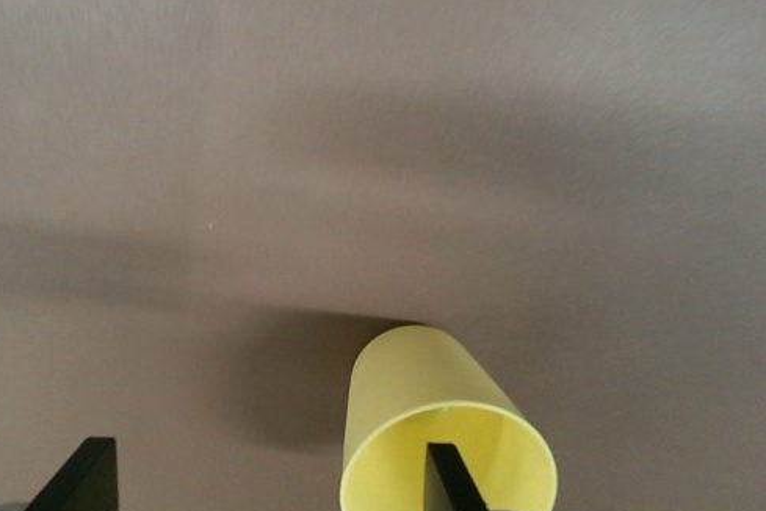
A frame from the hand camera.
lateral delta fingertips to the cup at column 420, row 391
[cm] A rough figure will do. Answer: 5 right
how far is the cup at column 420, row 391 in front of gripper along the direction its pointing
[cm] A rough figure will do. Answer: 5
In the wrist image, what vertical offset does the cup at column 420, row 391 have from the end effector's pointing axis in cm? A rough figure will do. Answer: 1 up
